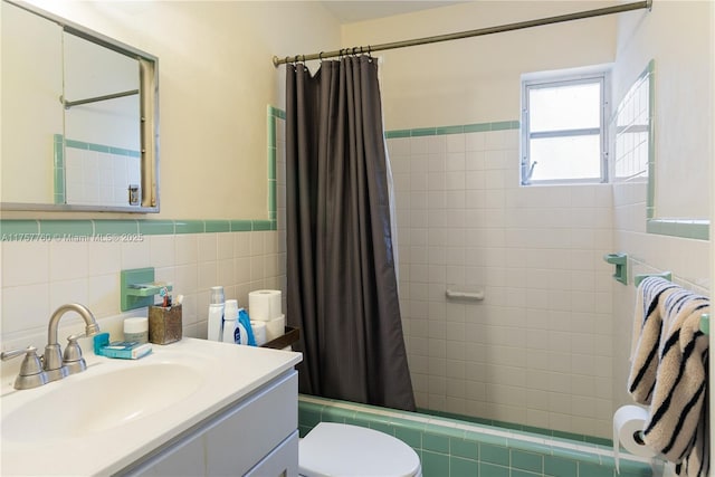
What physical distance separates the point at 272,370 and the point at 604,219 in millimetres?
2043

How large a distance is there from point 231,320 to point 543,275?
1.79 metres

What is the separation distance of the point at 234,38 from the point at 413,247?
1.56m

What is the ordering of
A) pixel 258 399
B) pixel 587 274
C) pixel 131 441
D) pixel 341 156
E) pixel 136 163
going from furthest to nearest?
pixel 587 274 → pixel 341 156 → pixel 136 163 → pixel 258 399 → pixel 131 441

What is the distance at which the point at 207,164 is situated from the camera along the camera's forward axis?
164cm

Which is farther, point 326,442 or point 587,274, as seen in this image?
point 587,274

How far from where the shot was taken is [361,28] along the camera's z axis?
279cm

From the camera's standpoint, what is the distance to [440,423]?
1628mm

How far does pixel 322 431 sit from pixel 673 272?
1.26m

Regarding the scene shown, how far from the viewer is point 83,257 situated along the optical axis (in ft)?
3.84

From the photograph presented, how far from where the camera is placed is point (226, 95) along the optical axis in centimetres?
174

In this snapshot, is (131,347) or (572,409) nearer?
(131,347)

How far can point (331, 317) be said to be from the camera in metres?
1.94

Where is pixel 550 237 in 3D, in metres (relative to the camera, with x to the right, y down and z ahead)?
(1.11, -0.01, 2.40)

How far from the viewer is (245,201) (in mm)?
1863

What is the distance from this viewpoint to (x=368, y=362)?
6.33 feet

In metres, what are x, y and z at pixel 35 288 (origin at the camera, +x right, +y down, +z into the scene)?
(-0.81, 0.13, 1.06)

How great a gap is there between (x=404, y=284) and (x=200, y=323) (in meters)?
1.45

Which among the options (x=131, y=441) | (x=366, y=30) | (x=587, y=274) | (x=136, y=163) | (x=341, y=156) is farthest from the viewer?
(x=366, y=30)

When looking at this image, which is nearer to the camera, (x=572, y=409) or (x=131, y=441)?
(x=131, y=441)

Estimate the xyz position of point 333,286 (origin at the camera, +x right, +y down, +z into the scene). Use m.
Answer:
(-0.11, 0.22, 1.93)

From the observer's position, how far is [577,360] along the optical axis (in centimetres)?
236

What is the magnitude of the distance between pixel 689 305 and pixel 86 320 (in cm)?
125
